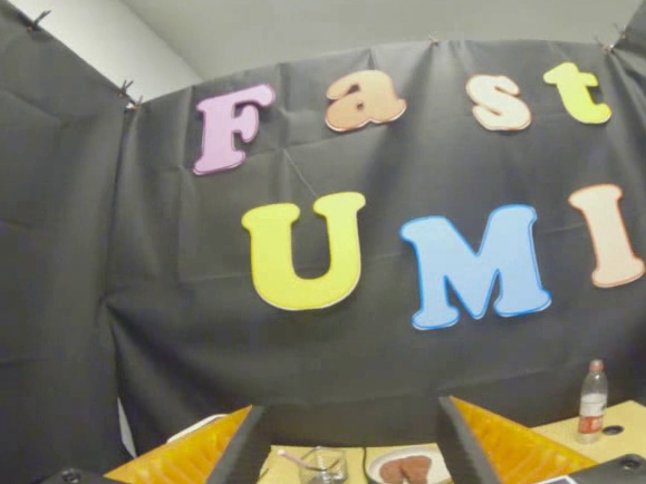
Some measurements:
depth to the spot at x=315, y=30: 93.7 inches
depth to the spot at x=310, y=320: 37.2 inches
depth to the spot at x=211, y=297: 40.1 inches
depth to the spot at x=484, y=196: 36.3 inches
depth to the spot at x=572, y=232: 32.2 inches
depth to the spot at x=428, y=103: 40.7 inches
